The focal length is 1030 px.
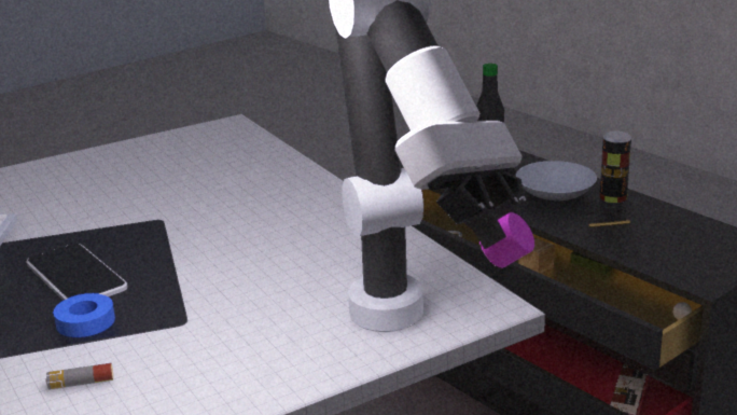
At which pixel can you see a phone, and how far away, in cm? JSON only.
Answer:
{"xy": [75, 273], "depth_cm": 129.1}

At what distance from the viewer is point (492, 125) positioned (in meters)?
0.883

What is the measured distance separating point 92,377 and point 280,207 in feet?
1.489

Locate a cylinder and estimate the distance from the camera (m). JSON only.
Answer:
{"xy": [512, 243], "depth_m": 0.824}

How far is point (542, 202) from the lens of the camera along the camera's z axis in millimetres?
2003

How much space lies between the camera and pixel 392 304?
1.142 metres

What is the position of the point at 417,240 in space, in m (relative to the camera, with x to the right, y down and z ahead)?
(0.064, 0.044, 1.356)

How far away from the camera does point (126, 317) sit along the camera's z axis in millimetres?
1205

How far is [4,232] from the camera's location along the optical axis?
1401 millimetres

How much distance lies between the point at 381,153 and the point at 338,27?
8.73 inches

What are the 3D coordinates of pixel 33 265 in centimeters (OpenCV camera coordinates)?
(-41.9, 7.3, 131.4)

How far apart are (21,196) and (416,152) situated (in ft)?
3.005

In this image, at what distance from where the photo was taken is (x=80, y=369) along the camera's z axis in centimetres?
108.4

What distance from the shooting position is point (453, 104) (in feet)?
2.764

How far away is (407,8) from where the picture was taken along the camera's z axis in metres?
0.870

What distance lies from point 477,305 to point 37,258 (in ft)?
1.857
